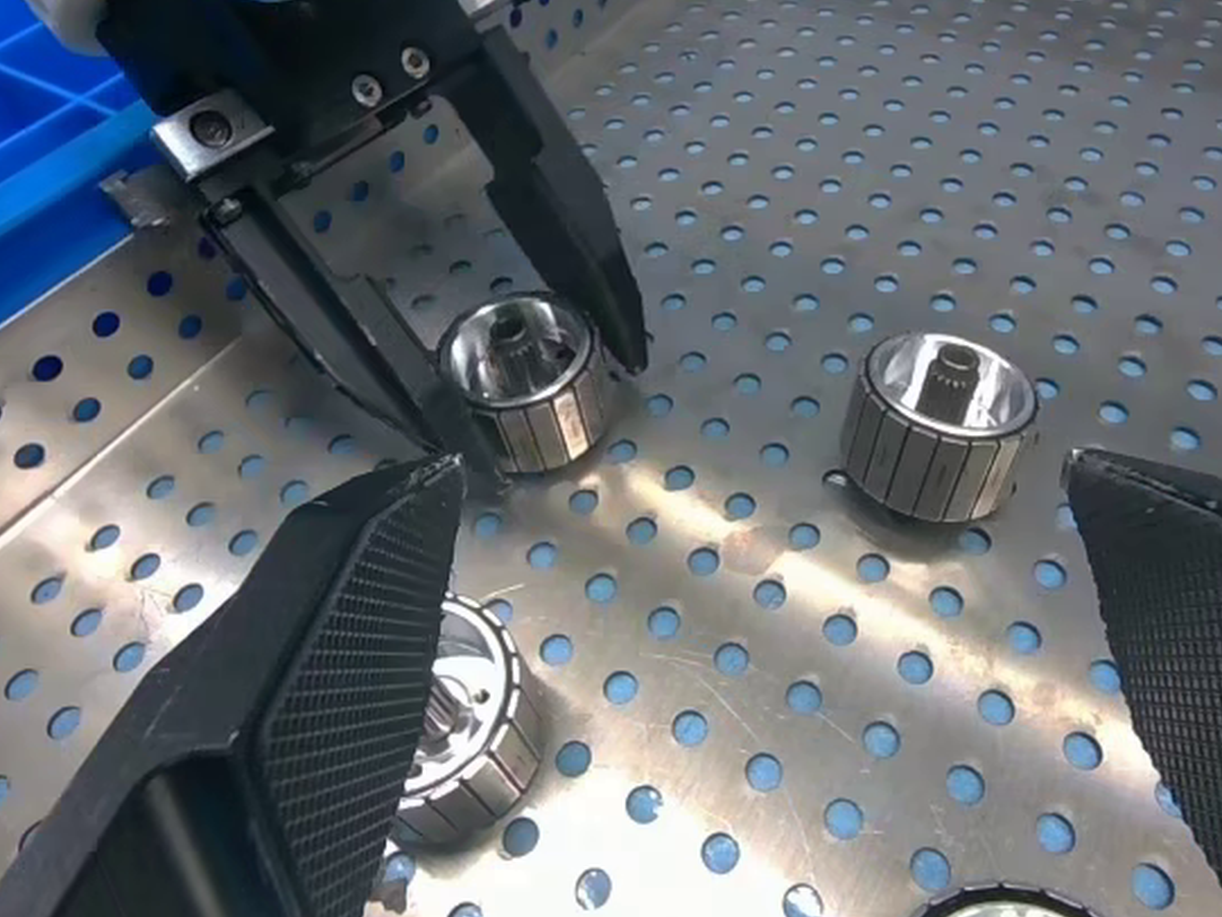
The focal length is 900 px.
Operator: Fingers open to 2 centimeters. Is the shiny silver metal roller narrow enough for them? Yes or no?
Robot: No.
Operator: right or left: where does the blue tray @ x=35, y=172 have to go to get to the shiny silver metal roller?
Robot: Right.
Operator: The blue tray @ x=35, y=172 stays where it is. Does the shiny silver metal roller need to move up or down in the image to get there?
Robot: Up.
